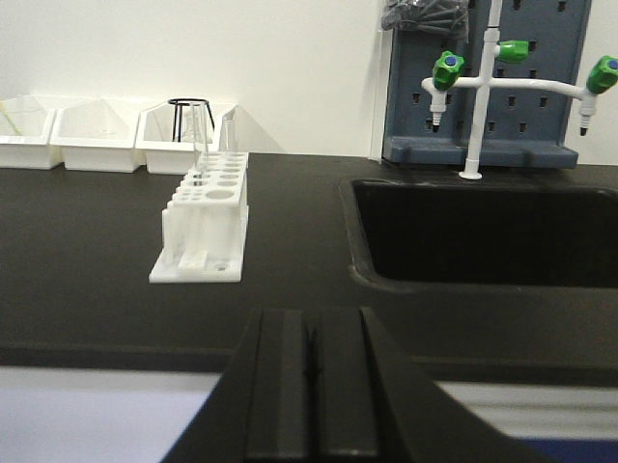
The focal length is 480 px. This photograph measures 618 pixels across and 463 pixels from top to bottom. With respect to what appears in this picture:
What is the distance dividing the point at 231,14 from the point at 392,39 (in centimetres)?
34.9

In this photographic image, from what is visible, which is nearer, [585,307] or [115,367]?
[115,367]

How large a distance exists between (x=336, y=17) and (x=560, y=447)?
2.894 feet

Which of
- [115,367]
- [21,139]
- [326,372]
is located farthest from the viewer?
[21,139]

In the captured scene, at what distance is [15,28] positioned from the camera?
1054 mm

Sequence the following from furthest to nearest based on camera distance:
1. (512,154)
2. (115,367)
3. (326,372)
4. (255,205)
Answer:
1. (512,154)
2. (255,205)
3. (115,367)
4. (326,372)

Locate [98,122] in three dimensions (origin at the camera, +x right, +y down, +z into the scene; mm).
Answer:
(-458, -204, 1054)

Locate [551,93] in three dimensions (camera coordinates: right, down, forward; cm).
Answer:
(52.9, -26.9, 105.6)

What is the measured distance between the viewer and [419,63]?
3.395 ft

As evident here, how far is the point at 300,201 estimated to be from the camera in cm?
81.1

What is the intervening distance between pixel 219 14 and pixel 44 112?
0.46 m

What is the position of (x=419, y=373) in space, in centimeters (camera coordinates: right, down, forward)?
(2.1, 3.0, 9.2)

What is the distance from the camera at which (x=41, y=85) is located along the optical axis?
1095 millimetres

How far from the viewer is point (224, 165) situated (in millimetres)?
638

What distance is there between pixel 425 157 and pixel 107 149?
2.079 feet

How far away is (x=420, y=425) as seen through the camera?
0.243 ft

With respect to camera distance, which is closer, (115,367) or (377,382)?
(377,382)

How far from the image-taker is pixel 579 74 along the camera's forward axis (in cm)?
107.4

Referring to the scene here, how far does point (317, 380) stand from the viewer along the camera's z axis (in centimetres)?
9.4

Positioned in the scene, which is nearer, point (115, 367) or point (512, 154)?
point (115, 367)

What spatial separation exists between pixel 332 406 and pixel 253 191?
0.78m

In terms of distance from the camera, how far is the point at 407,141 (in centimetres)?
106.1

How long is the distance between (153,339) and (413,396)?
0.39 meters
